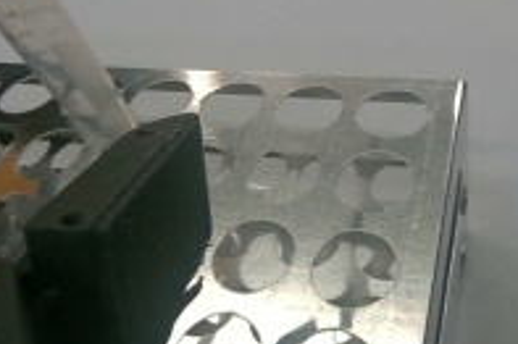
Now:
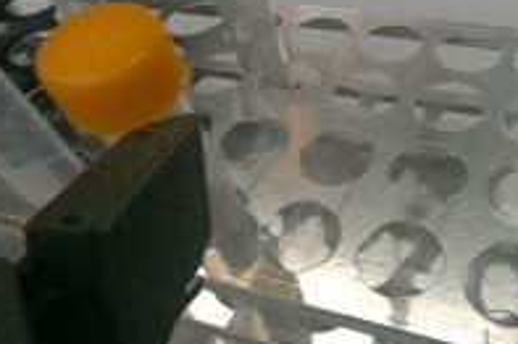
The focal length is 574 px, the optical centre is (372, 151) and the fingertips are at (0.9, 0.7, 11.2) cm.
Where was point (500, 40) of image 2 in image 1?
[342, 90]
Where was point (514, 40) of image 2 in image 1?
[356, 89]
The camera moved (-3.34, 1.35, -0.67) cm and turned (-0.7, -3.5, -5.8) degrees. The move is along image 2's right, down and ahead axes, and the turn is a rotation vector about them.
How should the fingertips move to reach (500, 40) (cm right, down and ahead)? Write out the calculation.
Same point in image 1: (342, 90)
Lens distortion: small
Without the rotation = (342, 90) rotated by (0.7, 3.5, 5.8) degrees = (384, 82)
Disparity in x = 384 - 500 = -116 px
Pixels from centre = 384 - 372 = 12 px
Depth = (focal length * move right - pixels from centre * move ahead) / disparity = (574 * (-3.34) - 12 * (-0.67)) / (-116) = (-1917.16 - (-8.04)) / (-116) = -1909.12 / (-116) = 16.5 cm
Right of the camera = (x - centre x) * depth / focal length = (500 - 372) * 16.5 / 574 = 3.7 cm
Down from the camera = (y - centre y) * depth / focal length = (40 - 151) * 16.5 / 574 = -3.2 cm
Offset = (right, down, depth) - fingertips = (3.7, -3.2, 16.5) - (0.9, 0.7, 11.2) = (2.8, -3.9, 5.3) cm
Between the fingers? no
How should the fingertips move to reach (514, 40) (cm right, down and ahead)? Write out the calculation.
Same point in image 1: (356, 89)
Lens distortion: small
Without the rotation = (356, 89) rotated by (0.7, 3.5, 5.8) degrees = (398, 82)
Disparity in x = 398 - 514 = -116 px
Pixels from centre = 398 - 372 = 26 px
Depth = (focal length * move right - pixels from centre * move ahead) / disparity = (574 * (-3.34) - 26 * (-0.67)) / (-116) = (-1917.16 - (-17.42)) / (-116) = -1899.74 / (-116) = 16.4 cm
Right of the camera = (x - centre x) * depth / focal length = (514 - 372) * 16.4 / 574 = 4.1 cm
Down from the camera = (y - centre y) * depth / focal length = (40 - 151) * 16.4 / 574 = -3.2 cm
Offset = (right, down, depth) - fingertips = (4.1, -3.2, 16.4) - (0.9, 0.7, 11.2) = (3.2, -3.9, 5.2) cm
Between the fingers? no
